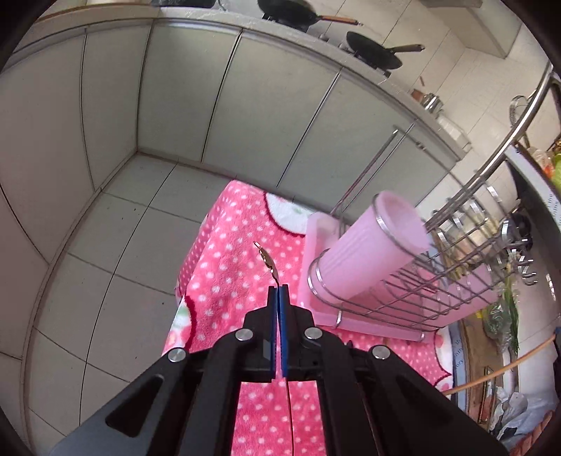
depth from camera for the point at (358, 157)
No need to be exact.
89 cm
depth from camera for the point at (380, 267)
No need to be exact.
17 cm
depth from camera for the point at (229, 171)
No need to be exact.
101 cm
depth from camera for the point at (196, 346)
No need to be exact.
18 cm
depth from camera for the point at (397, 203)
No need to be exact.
17 cm
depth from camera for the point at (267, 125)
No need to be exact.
81 cm
